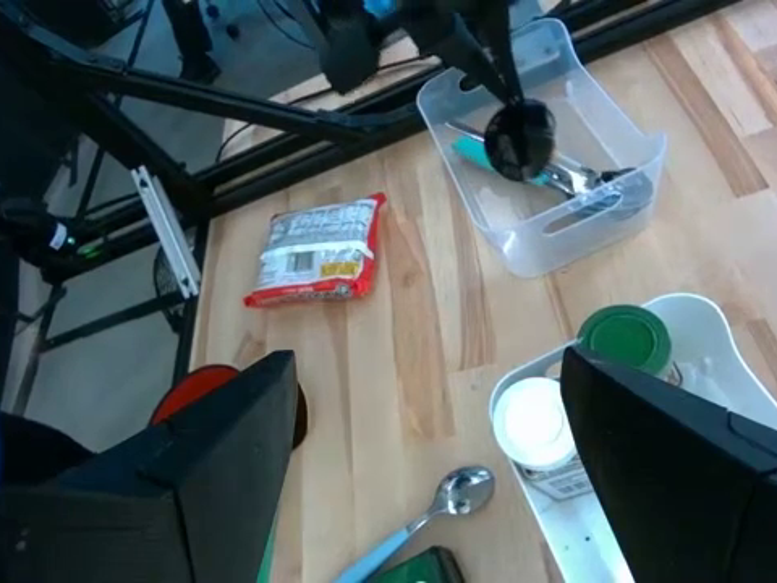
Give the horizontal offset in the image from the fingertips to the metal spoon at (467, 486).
Right 4.2 centimetres.

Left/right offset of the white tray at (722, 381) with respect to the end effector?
Right 18.8 centimetres.

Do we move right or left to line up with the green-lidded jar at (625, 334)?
Right.

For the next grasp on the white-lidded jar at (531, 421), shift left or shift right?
Right.

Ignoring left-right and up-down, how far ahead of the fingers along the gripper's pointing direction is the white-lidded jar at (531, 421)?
12.5 centimetres.

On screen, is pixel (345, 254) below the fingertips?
No.

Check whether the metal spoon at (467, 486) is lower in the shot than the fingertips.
Yes.

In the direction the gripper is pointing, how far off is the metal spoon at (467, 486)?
19.5 centimetres.

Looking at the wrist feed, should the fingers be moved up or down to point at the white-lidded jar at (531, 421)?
Down.

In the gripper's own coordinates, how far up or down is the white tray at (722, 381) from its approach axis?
Down 10.7 centimetres.

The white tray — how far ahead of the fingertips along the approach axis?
17.8 centimetres.

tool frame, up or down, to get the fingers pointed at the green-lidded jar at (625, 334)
Down.

